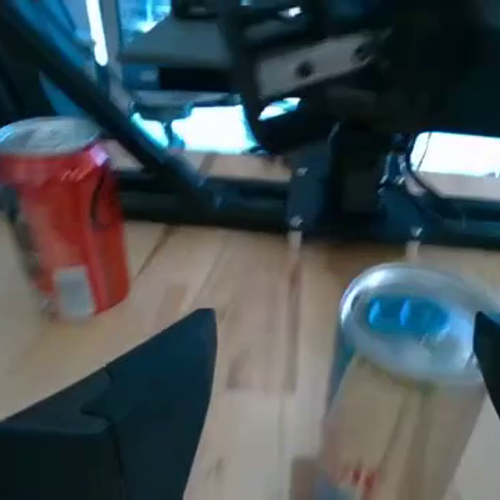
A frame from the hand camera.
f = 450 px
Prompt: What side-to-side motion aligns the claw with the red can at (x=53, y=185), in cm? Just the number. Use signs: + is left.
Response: +15.6

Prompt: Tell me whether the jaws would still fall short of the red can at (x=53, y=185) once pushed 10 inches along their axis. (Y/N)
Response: N

